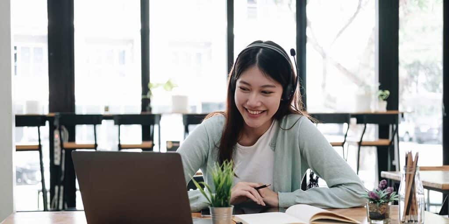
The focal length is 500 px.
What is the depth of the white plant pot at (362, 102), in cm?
571.9
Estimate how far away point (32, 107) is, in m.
5.445
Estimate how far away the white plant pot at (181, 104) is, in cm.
552.0
